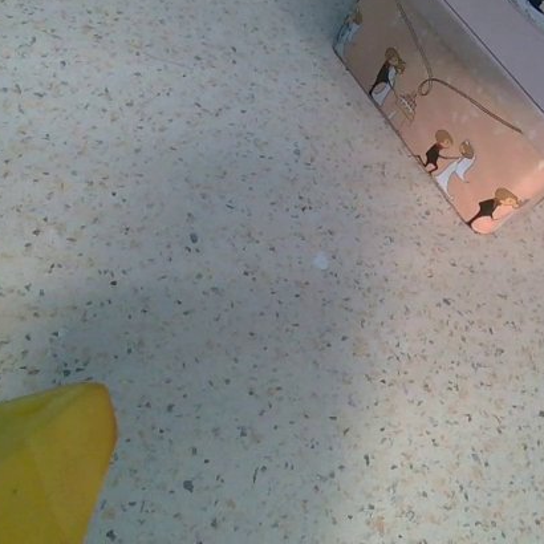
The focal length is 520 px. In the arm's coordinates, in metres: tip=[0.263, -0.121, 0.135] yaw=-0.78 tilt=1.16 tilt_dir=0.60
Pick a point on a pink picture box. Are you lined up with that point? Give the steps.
Pink picture box: pixel (540, 53)
Spot straight below the gripper: (210, 510)
Error right in the picture ≈ 0.131 m
Error up in the picture ≈ 0.228 m
Picture right, in the arm's axes = (cos(yaw), sin(yaw)) = (cos(-0.78), sin(-0.78)) = (0.711, -0.703)
Picture up, in the arm's axes = (-sin(yaw), cos(yaw)) = (0.703, 0.711)
Move = error right * picture right + error up * picture up = 0.131 * (0.711, -0.703) + 0.228 * (0.703, 0.711) = (0.253, 0.070) m
Target = tip + move = (0.263, -0.121) + (0.253, 0.070) = (0.516, -0.051) m
Length of the move = sqrt(0.253^2 + 0.070^2) = 0.263 m
Lined up (within 0.02 m)? 0.263 >= 0.02, so no
